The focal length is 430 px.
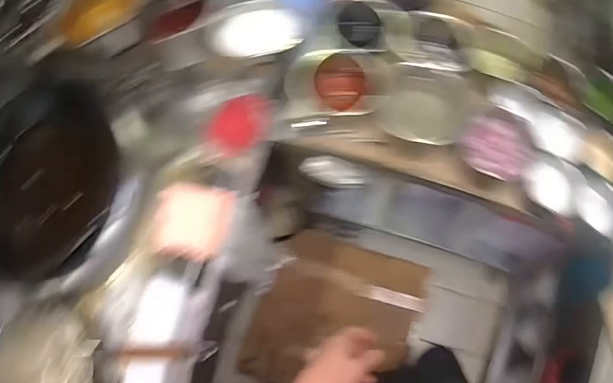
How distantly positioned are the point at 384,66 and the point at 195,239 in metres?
0.495

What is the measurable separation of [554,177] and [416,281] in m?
0.810

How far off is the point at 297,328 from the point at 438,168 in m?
0.819

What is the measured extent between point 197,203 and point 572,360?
912 millimetres

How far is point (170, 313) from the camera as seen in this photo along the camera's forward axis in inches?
29.08

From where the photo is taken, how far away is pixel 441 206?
4.250 ft

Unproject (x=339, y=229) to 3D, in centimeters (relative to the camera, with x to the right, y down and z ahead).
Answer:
(11.4, 13.3, 151.0)

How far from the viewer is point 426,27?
848mm

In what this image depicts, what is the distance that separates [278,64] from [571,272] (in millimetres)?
861

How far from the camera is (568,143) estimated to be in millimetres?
758

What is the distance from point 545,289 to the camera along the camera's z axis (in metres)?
1.064

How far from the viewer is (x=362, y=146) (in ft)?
2.780

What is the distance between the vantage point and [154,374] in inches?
27.23

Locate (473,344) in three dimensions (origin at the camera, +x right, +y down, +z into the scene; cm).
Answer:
(55.8, 49.1, 128.5)

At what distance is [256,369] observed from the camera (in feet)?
4.512

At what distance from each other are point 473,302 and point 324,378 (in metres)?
1.004

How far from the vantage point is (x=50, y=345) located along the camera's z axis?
2.314 feet

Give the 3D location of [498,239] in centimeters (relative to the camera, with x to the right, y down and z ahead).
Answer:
(57.2, 12.5, 119.0)
